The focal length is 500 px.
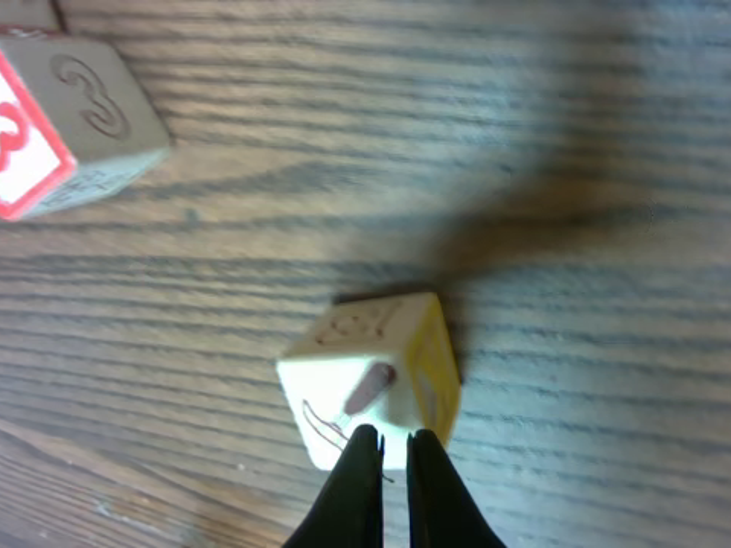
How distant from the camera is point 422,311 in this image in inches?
4.46

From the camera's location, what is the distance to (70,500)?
0.22 metres

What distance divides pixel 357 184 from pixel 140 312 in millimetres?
87

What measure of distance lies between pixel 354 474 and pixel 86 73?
10.8 cm

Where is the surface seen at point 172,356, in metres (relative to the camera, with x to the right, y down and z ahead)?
(-0.061, 0.027, 0.163)

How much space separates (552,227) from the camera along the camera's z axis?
4.18 inches

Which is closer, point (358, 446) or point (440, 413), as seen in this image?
point (358, 446)

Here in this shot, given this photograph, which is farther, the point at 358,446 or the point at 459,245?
the point at 459,245

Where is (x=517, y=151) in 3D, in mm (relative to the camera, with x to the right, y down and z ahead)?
(33, -26, 103)

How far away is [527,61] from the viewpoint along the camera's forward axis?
3.79 inches

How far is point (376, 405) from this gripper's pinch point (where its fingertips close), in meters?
0.01

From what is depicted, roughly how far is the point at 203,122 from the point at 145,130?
0.01 meters

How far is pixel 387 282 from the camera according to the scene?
0.13 m

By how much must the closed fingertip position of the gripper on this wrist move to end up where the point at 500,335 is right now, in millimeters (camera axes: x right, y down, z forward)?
(25, -19, 25)

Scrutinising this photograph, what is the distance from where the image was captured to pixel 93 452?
0.653 ft

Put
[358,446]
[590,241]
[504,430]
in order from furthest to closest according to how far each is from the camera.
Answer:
[504,430] → [590,241] → [358,446]

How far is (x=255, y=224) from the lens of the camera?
13.4 cm

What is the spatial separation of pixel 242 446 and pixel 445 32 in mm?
139

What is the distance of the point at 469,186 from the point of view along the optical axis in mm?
110

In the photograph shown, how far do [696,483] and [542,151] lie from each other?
91 millimetres

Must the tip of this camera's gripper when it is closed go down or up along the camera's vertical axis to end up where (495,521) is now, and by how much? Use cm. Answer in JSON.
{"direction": "down", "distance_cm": 3.8}

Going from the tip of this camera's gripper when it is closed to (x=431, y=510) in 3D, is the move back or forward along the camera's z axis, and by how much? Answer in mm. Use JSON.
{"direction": "back", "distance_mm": 32}

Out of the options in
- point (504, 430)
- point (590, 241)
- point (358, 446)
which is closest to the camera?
point (358, 446)

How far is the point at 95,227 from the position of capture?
155mm

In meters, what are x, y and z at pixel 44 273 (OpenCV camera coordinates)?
(-0.104, 0.000, 0.170)

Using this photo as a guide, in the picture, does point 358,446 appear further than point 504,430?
No

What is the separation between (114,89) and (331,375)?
3.44 inches
